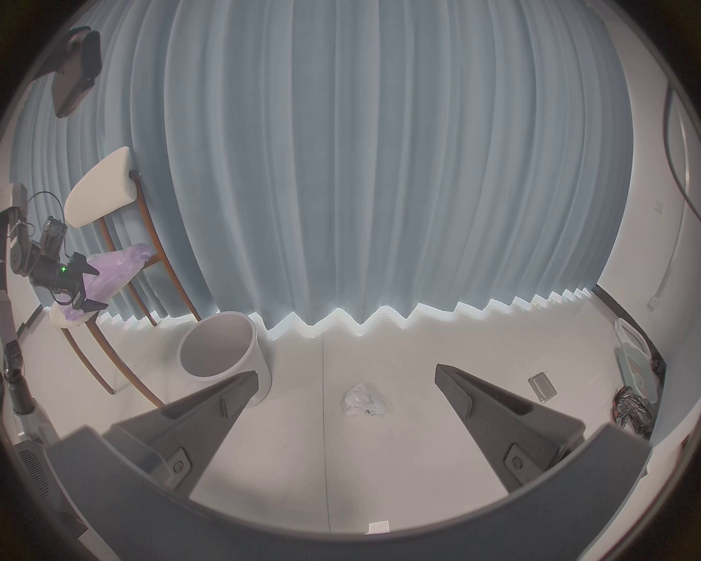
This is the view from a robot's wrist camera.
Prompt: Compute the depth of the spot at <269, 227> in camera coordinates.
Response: 56.9 centimeters.

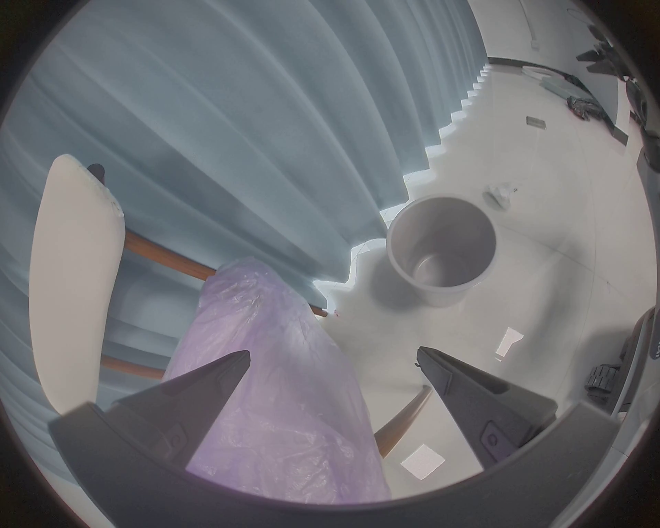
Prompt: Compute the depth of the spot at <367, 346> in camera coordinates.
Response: 51.3 centimeters.

